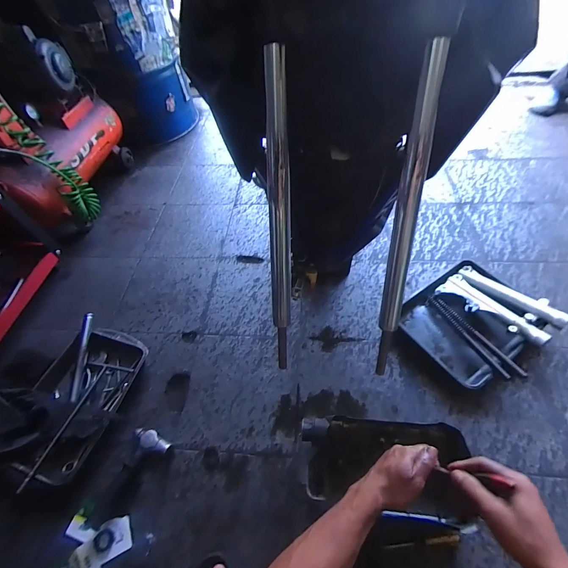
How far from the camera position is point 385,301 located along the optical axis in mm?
371

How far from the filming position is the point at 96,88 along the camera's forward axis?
47.02 inches

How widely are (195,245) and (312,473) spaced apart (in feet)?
2.649

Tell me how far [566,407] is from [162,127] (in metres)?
1.789

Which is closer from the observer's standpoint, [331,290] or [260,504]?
[260,504]

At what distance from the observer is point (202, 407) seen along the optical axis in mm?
738

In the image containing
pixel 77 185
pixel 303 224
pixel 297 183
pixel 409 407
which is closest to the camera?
pixel 297 183

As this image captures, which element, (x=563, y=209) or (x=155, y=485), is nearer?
(x=155, y=485)

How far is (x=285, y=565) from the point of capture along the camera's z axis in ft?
1.201

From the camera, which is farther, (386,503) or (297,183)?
(297,183)

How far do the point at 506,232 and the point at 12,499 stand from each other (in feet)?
5.037

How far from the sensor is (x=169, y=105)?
53.92 inches

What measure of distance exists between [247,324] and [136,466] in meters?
0.426

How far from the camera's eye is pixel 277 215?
0.335 meters

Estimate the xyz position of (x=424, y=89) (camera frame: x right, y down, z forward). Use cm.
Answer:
(13.4, -18.6, 27.6)

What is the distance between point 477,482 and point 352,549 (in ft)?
0.612

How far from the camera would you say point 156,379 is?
31.00 inches

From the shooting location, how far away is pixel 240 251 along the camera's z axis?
3.395 ft

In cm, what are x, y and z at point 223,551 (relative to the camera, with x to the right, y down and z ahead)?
(-11.9, 52.8, 56.9)

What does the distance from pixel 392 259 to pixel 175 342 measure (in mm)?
694

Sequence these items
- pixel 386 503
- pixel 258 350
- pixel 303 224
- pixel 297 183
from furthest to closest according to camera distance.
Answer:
pixel 258 350 → pixel 303 224 → pixel 297 183 → pixel 386 503

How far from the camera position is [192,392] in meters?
0.761

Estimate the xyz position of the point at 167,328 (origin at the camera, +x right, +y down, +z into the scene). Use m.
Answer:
(-0.355, 0.134, 0.877)
